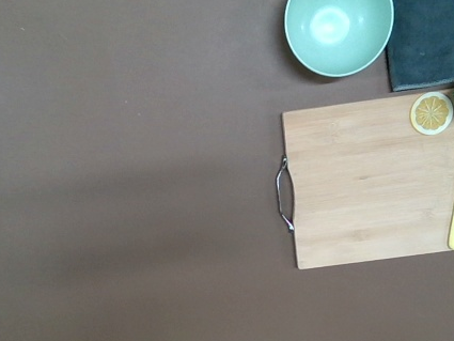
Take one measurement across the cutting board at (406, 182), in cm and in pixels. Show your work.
True span ≈ 23.8 cm
Opposite edges: (396, 96), (415, 254)
Span in the image = √((415 − 396)² + (254 − 96)²) = 159 px
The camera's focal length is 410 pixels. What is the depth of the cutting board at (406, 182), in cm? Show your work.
Distance = focal length × true span / span in the image = 410 × 23.8 / 159 = 61.4 cm
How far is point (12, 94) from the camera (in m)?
0.571
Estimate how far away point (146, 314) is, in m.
0.663
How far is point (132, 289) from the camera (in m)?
0.652
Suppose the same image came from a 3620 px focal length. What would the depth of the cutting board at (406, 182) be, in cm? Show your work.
Distance = focal length × true span / span in the image = 3620 × 23.8 / 159 = 541.9 cm
